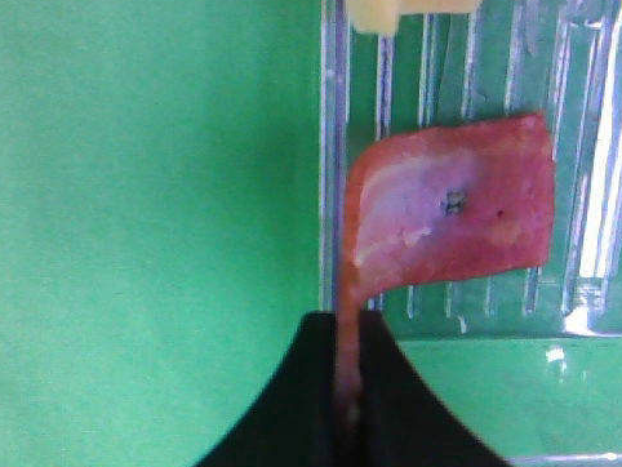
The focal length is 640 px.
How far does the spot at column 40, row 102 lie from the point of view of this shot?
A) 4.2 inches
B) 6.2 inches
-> B
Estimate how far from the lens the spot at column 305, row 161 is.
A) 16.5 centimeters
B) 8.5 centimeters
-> A
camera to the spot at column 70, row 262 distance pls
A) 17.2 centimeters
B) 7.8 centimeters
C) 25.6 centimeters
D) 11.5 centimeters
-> A
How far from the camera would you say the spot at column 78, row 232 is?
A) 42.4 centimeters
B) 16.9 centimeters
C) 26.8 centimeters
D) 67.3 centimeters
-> B
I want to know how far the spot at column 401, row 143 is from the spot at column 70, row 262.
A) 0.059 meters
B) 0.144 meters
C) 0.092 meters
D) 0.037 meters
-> C
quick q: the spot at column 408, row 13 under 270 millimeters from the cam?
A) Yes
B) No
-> A
